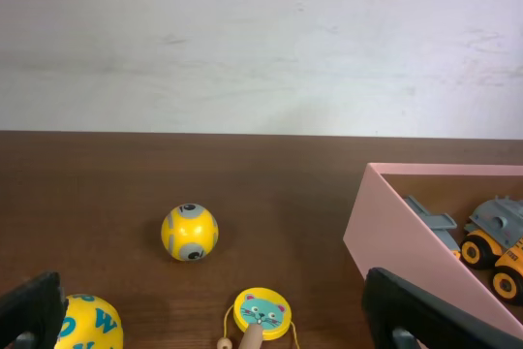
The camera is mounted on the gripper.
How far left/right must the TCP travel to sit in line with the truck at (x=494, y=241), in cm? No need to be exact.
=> 28 to the right
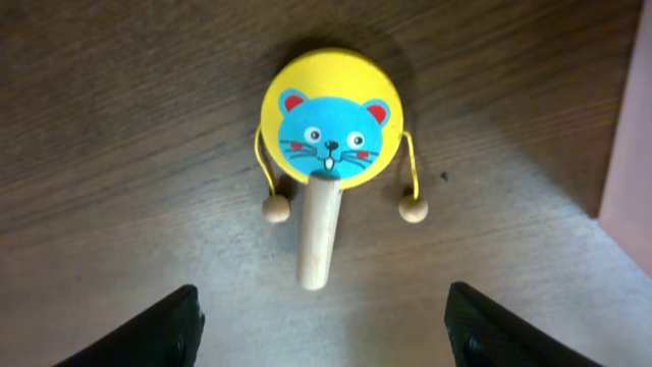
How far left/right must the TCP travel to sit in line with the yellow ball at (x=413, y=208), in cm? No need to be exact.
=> 4 to the right
